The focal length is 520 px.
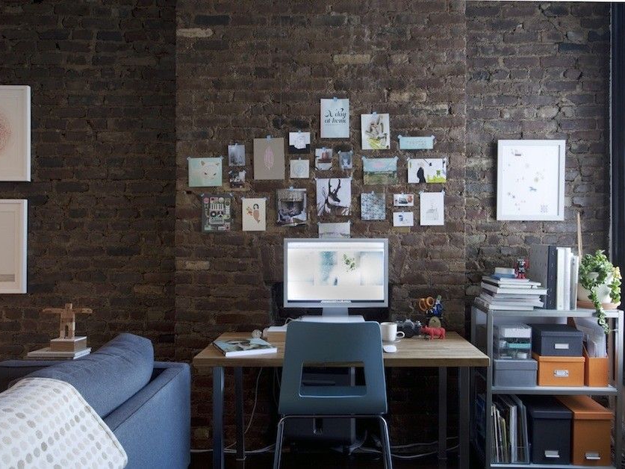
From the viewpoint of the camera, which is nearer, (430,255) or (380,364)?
(380,364)

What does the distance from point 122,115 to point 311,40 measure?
1253 mm

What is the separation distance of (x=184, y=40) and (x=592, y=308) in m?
2.64

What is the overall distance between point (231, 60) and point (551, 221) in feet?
6.86

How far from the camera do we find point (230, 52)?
9.79 feet

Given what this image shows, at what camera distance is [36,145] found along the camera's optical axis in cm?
326

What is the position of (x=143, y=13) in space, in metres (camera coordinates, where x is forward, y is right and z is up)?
(3.26, -1.04, 1.37)

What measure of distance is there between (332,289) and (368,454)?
934mm

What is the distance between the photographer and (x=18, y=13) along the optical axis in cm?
325

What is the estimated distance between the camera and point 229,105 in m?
2.99

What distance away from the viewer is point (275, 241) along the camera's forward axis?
9.81 feet

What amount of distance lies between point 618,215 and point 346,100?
169 cm

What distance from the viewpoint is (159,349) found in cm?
324

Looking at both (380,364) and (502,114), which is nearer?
(380,364)

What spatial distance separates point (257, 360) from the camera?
229 cm

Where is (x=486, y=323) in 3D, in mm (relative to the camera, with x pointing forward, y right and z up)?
(2755, 918, -471)

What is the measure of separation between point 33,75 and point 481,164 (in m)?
2.79

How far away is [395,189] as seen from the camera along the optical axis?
117 inches

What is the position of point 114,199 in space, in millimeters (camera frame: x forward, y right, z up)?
(3261, -1226, 215)

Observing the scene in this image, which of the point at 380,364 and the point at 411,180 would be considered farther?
the point at 411,180

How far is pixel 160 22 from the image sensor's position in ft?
10.7
